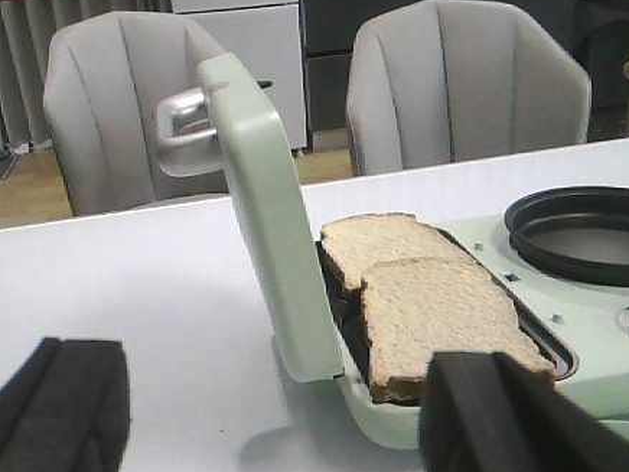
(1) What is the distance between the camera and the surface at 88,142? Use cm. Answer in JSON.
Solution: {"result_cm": 162.7}
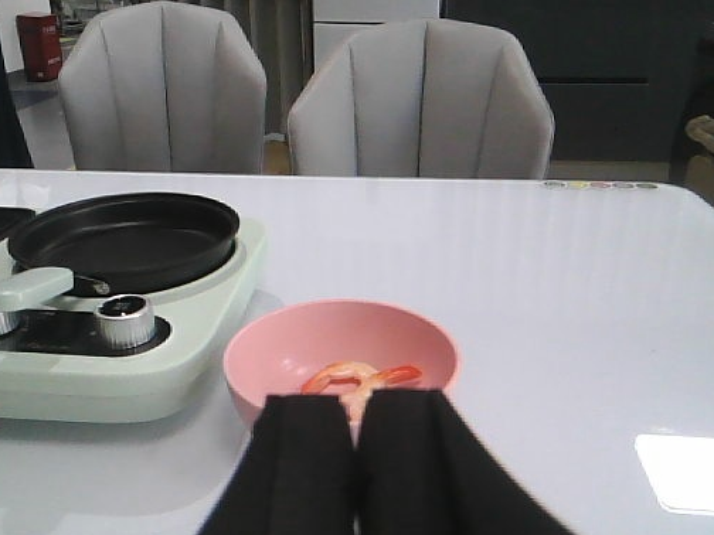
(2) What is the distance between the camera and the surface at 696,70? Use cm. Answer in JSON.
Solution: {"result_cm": 210.0}
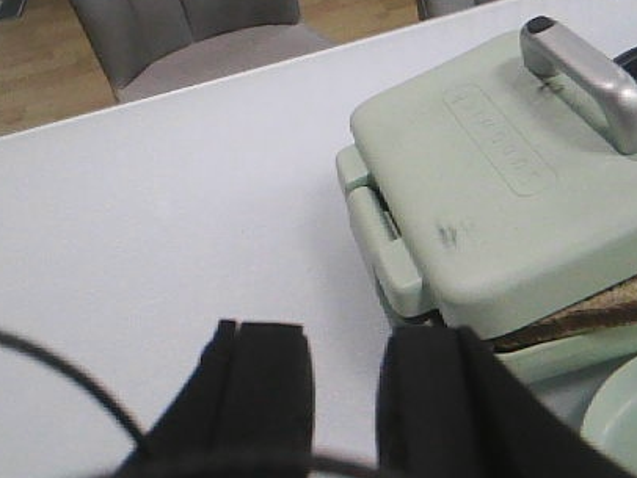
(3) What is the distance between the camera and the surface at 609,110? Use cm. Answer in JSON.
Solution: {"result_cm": 42.1}
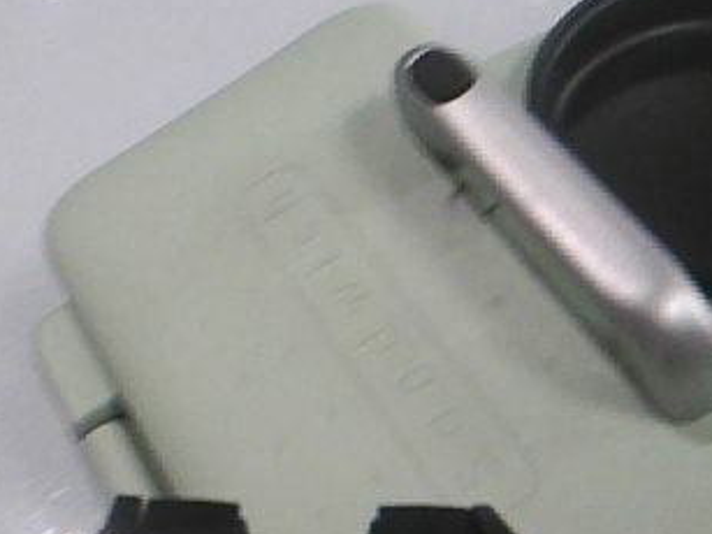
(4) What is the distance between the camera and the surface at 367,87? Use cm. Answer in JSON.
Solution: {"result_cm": 39.4}
